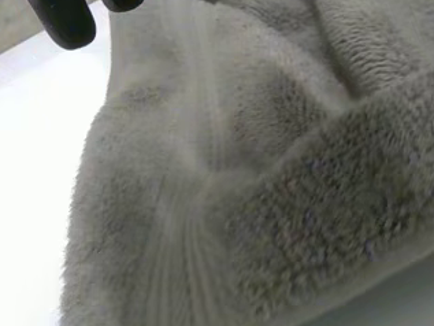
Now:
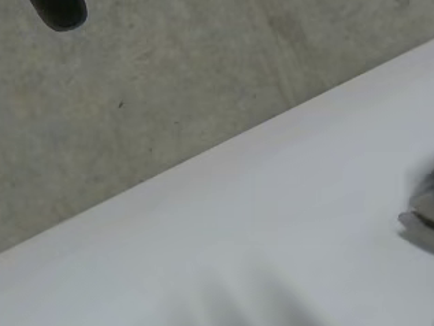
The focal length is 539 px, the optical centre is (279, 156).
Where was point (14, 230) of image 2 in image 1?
out of view
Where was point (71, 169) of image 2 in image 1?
out of view
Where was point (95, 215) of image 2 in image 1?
[9, 58]
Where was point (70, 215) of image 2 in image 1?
out of view
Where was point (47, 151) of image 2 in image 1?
out of view
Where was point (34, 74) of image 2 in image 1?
out of view
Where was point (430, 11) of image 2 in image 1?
out of view
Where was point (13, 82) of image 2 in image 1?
out of view
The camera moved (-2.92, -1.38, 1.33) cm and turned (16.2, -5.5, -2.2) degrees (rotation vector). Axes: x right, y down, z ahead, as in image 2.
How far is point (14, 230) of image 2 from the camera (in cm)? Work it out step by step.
In image 1: out of view, so can't triangulate
Depth by eye ≈ 64.0 cm
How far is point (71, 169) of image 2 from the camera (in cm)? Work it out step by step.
In image 1: out of view, so can't triangulate
Depth by eye ≈ 65.2 cm
